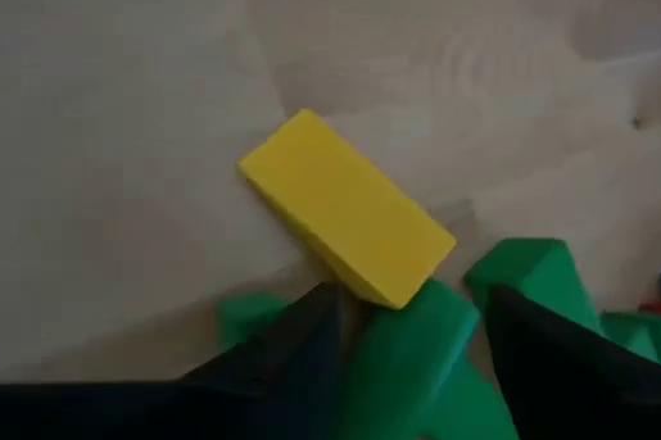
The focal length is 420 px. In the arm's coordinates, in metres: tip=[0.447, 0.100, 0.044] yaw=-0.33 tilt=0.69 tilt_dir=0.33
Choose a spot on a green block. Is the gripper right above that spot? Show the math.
Green block: pixel (402, 367)
Spot straight below the gripper: (375, 290)
Offset right in the image ≈ 0.008 m
Offset up in the image ≈ -0.023 m
Image right, in the arm's axes = (cos(yaw), sin(yaw)) = (cos(-0.33), sin(-0.33)) = (0.946, -0.324)
Image up, in the arm's axes = (-sin(yaw), cos(yaw)) = (0.324, 0.946)
Move = offset right × image right + offset up × image up = 0.008 × (0.946, -0.324) + (-0.023) × (0.324, 0.946) = (0.000, -0.024) m
Goal = tip + move = (0.447, 0.100) + (0.000, -0.024) = (0.447, 0.076) m
Distance to move = √(0.000² + (-0.024)²) = 0.024 m
Lined up (within 0.02 m)? 0.024 ≥ 0.02, so no
